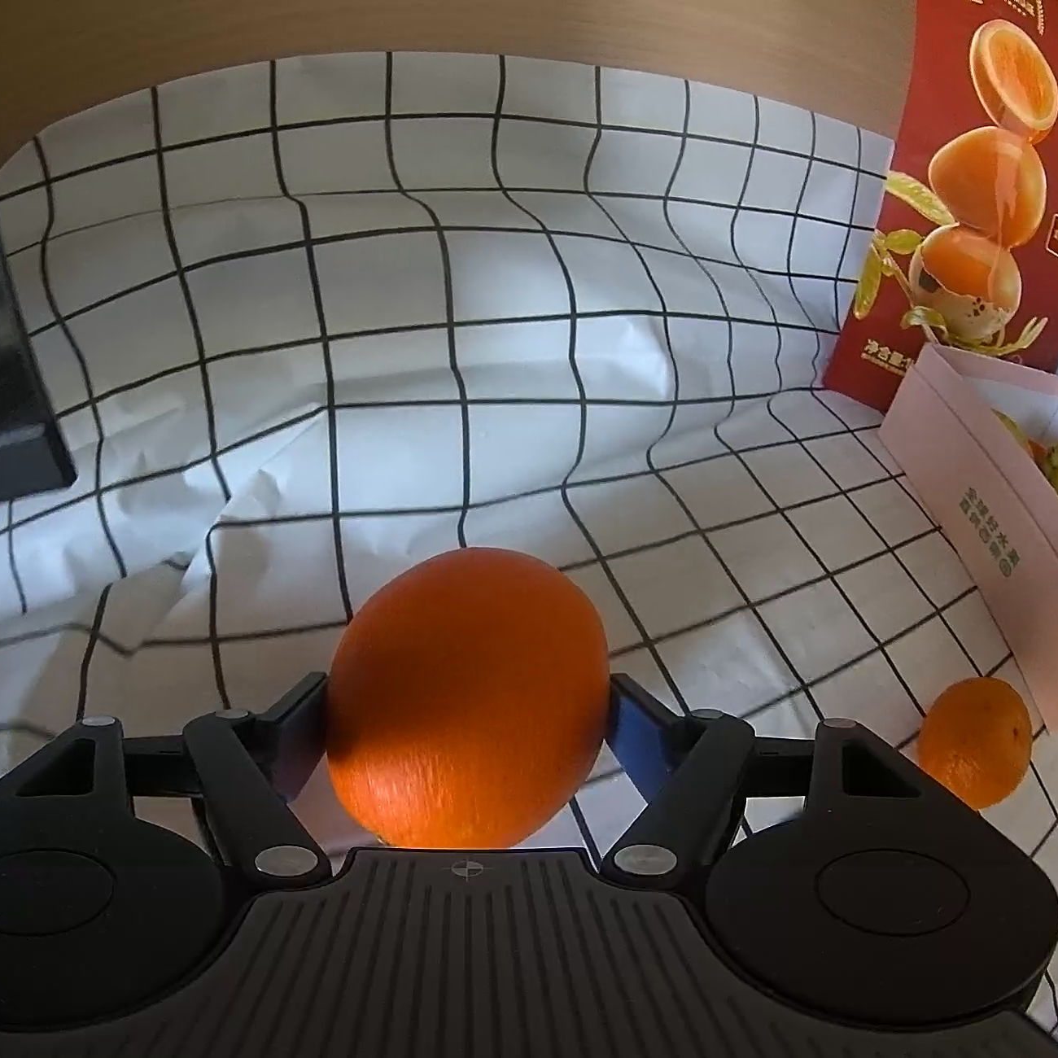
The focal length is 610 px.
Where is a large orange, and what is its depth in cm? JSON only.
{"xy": [469, 674], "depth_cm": 11.5}
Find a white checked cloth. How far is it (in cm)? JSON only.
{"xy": [351, 317], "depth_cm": 21.0}
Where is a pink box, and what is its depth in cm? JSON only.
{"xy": [940, 398], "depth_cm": 23.6}
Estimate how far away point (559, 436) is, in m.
0.230
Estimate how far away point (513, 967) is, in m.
0.045
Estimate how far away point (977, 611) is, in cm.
20.9
